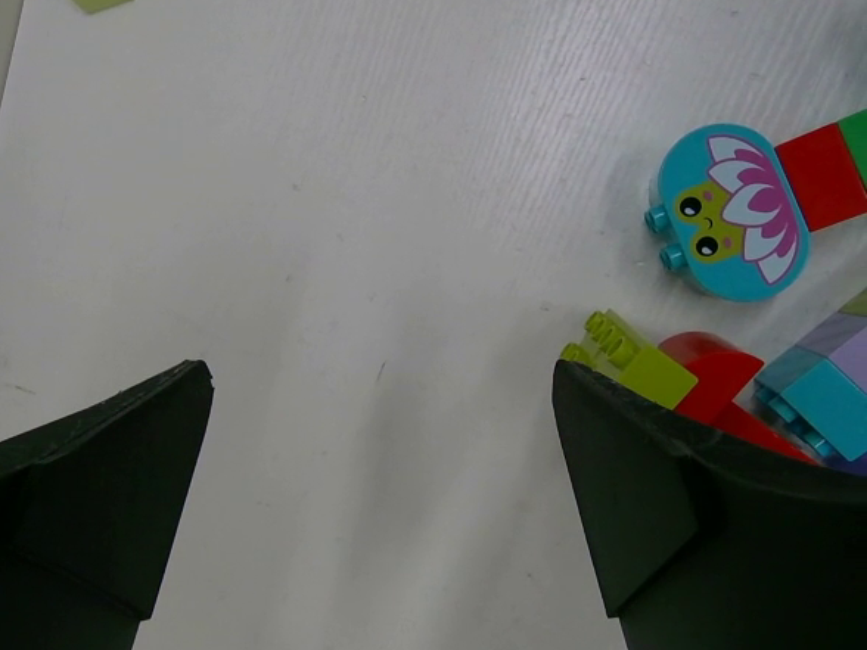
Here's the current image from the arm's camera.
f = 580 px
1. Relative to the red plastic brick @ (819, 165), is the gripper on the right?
No.
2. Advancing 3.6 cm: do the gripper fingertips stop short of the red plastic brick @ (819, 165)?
Yes.
